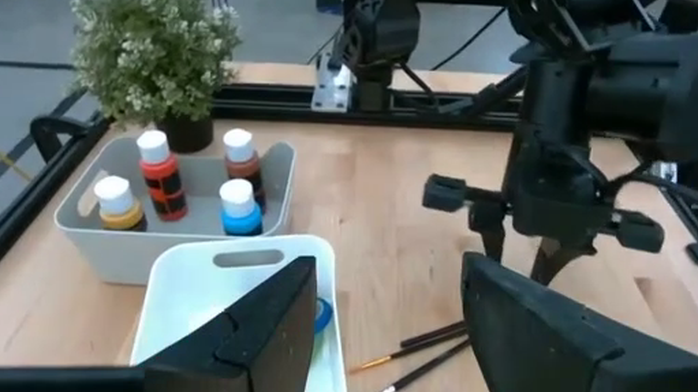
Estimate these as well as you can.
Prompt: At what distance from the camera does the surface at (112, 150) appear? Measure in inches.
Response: 17.5 in.

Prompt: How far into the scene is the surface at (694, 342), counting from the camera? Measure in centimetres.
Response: 38.7 cm.

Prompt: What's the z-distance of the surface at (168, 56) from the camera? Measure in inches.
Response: 17.6 in.

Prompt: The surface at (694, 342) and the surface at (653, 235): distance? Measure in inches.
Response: 5.6 in.

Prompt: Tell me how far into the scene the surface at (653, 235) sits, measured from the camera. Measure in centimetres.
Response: 32.4 cm.

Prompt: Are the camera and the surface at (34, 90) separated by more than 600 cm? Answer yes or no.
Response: No.

